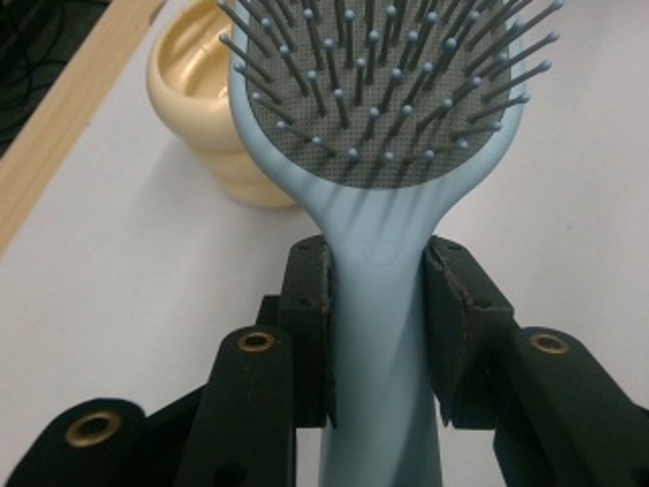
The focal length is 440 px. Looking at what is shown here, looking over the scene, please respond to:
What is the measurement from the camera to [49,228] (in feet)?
1.10

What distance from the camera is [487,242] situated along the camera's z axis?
0.831ft

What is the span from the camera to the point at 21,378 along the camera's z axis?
0.29m

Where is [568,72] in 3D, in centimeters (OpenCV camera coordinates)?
(16.1, -11.3, 28.3)

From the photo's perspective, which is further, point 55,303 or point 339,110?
point 55,303

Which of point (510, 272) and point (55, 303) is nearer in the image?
point (510, 272)

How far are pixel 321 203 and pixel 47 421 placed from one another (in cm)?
28.1

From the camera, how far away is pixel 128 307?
11.51 inches

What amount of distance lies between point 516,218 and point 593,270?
0.162 ft

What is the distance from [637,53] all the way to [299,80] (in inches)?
11.78

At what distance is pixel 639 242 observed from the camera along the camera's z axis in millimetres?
234

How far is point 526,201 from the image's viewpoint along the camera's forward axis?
0.843 feet

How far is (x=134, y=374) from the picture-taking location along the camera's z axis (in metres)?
0.27

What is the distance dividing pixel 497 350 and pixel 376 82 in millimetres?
51

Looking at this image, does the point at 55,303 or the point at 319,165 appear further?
the point at 55,303

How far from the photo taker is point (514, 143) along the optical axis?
10.75 inches

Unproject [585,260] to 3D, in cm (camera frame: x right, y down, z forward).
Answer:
(14.4, 0.9, 23.7)

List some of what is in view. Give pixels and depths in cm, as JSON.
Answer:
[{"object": "hairbrush", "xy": [378, 266], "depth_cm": 8.5}]
